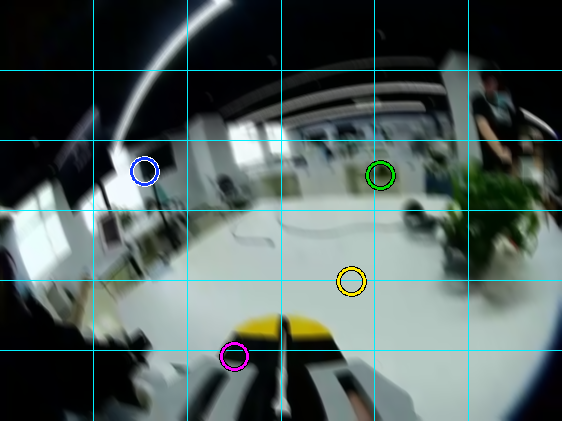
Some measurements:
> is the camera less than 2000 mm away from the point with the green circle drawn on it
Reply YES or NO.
NO
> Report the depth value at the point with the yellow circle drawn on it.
roughly 434 mm
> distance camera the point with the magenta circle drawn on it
roughly 60 mm
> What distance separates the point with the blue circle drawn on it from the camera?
roughly 1560 mm
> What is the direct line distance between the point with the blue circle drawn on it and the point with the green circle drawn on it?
roughly 3466 mm
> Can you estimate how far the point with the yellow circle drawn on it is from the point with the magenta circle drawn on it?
roughly 430 mm
